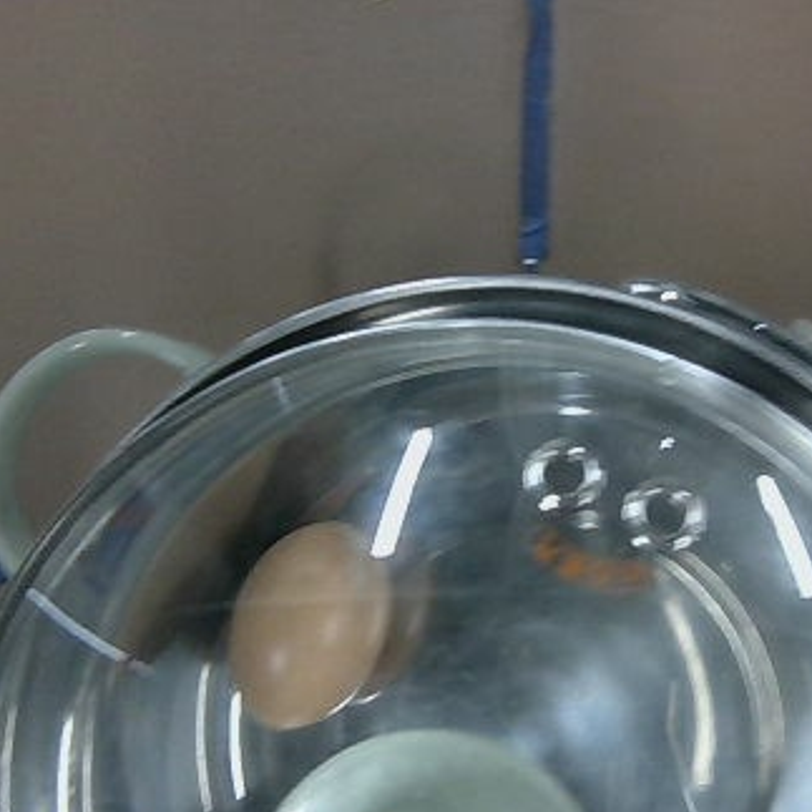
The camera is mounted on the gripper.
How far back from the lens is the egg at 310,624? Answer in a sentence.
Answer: The egg at 310,624 has a depth from the camera of 31.7 cm.
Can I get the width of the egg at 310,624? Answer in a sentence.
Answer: Measured across, the egg at 310,624 comes to 5.0 cm.
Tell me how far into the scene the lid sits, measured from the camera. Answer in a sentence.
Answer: From the lens, the lid is about 33.8 cm away.
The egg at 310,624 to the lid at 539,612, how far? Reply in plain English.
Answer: Straight-line distance, the egg at 310,624 to the lid at 539,612: 6.5 cm.
